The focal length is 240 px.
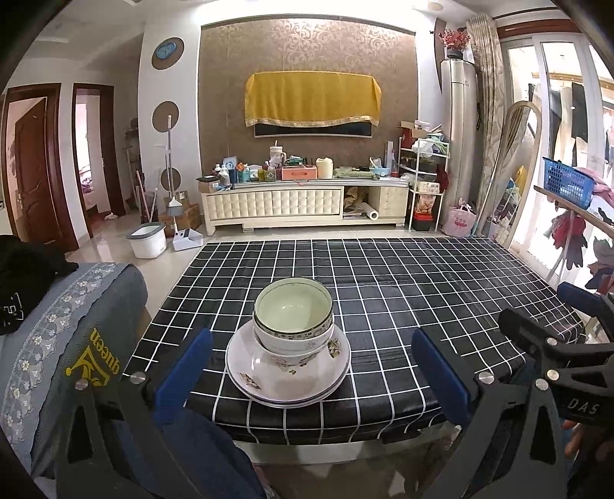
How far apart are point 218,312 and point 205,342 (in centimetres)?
38.4

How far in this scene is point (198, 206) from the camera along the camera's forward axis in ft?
6.707

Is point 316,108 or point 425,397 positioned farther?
point 316,108

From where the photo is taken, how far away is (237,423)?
0.820ft

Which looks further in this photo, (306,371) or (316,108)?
(316,108)

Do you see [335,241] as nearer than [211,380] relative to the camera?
No

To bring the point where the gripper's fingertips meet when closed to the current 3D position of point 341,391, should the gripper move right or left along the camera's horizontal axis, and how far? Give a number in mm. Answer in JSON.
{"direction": "right", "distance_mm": 46}

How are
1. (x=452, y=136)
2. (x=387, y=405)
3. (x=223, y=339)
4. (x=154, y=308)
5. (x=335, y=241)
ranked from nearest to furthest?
(x=387, y=405) → (x=223, y=339) → (x=335, y=241) → (x=154, y=308) → (x=452, y=136)

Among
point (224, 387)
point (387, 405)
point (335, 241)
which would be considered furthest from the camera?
point (335, 241)

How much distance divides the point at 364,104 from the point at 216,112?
4.350 feet

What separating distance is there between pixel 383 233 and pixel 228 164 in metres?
1.459

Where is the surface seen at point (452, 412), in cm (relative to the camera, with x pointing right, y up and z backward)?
(5.6, -6.1, -6.4)

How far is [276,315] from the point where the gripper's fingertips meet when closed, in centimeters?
18.6

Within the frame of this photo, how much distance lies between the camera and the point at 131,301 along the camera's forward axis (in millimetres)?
587

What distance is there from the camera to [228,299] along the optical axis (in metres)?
0.493

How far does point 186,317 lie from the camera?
1.426ft

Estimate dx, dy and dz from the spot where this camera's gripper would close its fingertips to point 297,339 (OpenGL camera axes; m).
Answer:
(-0.015, -0.063, -0.136)

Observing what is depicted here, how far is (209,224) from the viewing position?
1844mm

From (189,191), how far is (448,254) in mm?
2184

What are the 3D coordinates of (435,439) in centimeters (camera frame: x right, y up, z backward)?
(35.4, -51.5, -44.1)

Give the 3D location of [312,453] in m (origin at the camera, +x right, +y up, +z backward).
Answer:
(0.005, -0.505, -0.451)

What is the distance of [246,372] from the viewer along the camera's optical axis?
0.298m

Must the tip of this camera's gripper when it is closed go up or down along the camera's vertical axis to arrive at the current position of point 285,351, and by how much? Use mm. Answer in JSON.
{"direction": "down", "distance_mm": 83}

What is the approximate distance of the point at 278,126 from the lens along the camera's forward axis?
1.771 metres

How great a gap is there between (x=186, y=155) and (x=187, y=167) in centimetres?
11.4

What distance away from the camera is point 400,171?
6.541 ft

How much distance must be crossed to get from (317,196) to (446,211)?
119.6 cm
